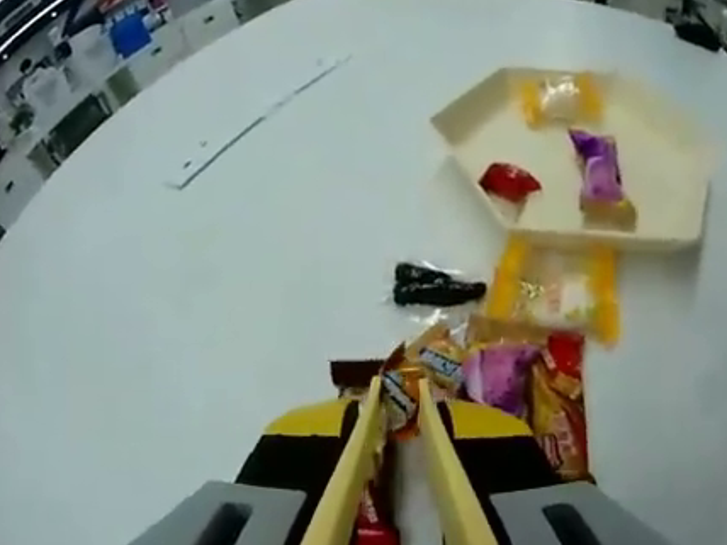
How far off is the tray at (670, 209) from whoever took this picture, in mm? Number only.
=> 175
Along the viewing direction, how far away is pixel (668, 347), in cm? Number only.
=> 13.8
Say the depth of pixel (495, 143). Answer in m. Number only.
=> 0.249
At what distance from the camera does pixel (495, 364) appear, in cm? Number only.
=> 14.4
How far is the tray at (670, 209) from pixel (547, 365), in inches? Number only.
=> 6.0
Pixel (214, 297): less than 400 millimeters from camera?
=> yes
